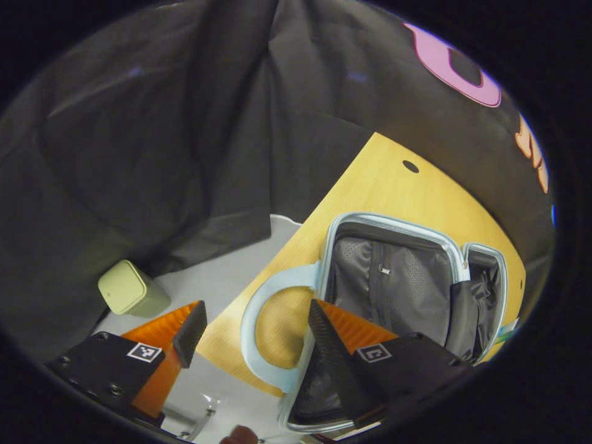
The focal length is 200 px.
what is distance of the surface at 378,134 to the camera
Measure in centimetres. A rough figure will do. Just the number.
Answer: 53
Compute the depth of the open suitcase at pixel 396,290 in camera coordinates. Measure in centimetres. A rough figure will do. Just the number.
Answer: 19
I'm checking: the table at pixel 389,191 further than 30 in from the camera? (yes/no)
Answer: No
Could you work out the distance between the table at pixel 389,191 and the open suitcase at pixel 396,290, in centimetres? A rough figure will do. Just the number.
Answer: 24
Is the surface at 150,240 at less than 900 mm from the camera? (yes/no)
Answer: Yes
